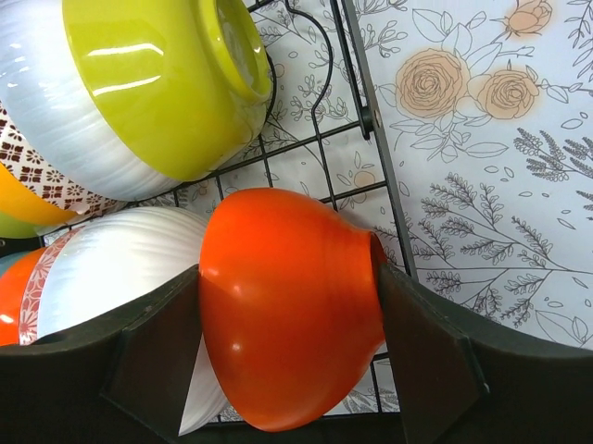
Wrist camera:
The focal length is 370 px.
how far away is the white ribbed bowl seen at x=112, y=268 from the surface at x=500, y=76 Looks like 0.214 m.
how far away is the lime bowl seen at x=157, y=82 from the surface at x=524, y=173 Looks like 0.185 m.
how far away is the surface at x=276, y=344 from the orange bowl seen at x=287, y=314 Looks like 0.010 m.
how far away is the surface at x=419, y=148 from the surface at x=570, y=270 Looks like 0.100 m.
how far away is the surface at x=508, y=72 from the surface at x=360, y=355 Looks like 0.168 m.
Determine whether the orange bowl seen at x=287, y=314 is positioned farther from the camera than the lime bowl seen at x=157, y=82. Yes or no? no
